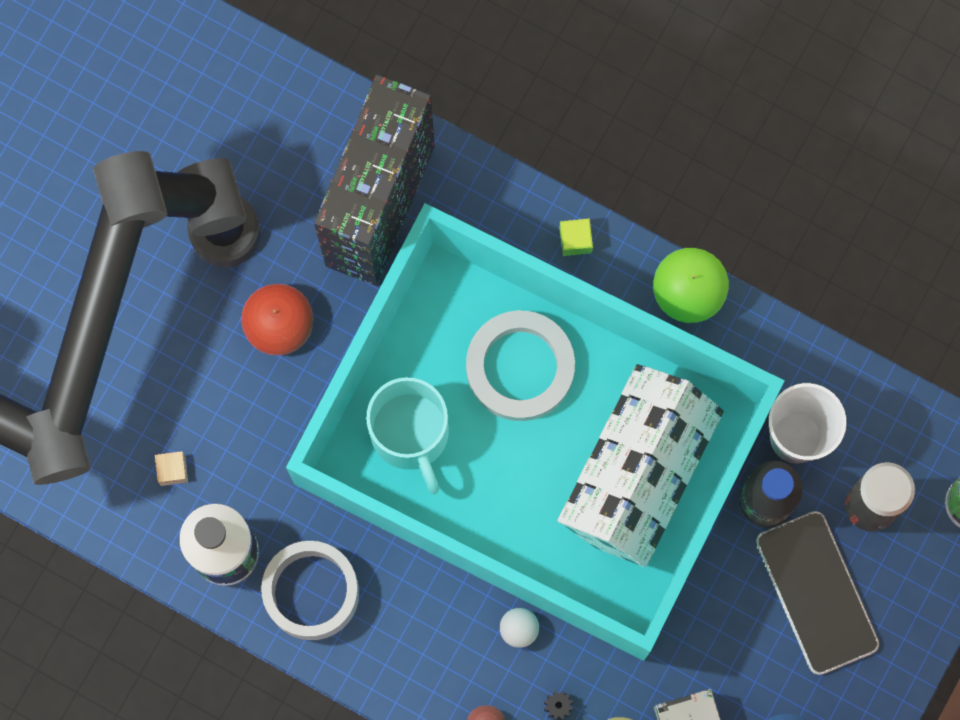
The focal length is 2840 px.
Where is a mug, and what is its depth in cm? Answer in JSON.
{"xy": [409, 426], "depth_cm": 292.5}
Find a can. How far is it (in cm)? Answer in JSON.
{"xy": [879, 497], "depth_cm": 278.2}
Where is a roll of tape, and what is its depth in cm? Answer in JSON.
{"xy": [512, 326], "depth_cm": 292.3}
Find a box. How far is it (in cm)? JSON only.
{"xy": [376, 180], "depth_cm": 277.3}
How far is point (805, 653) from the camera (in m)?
2.880
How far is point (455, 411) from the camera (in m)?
2.931
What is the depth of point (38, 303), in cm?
295.6
